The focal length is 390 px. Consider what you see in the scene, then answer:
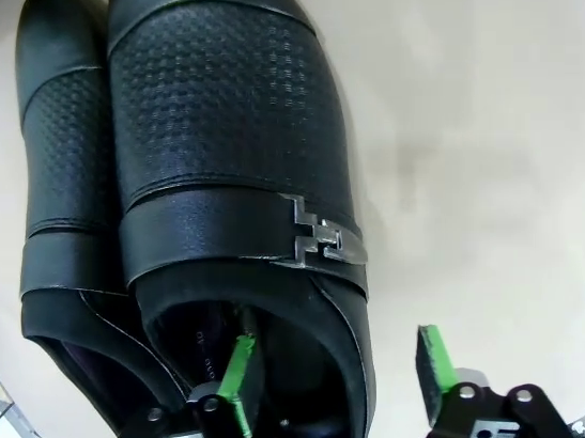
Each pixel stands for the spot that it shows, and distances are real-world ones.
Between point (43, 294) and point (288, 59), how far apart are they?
5.01 inches

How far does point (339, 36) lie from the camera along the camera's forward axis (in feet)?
0.55

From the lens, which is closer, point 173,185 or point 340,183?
point 173,185

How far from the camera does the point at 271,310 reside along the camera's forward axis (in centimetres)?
10.9

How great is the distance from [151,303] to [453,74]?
15.9cm

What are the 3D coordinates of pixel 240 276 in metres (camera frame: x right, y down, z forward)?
(-0.015, 0.016, 0.106)

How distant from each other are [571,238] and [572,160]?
1.74 inches

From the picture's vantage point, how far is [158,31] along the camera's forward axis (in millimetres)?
129

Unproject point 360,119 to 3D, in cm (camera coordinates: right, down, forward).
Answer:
(3.2, -4.7, 17.7)

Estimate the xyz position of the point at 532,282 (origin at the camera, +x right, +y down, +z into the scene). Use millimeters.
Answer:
(135, 35, 187)

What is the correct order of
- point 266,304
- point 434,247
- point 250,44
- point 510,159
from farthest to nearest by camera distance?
point 434,247 > point 510,159 > point 250,44 > point 266,304

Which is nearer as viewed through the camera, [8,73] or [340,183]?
[340,183]

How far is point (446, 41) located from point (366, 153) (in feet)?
0.22

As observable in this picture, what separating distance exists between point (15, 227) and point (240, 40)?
0.24 meters

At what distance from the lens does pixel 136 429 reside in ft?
0.28

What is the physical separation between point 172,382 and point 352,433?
0.07m

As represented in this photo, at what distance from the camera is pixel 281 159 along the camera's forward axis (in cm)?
12.6

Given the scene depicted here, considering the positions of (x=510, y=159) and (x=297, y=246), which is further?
(x=510, y=159)

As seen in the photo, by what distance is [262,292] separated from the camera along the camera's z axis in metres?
0.11

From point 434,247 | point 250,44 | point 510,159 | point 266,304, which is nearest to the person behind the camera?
point 266,304

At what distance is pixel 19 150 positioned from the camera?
223 mm

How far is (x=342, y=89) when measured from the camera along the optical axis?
0.572 feet

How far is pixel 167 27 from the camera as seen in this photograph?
128mm
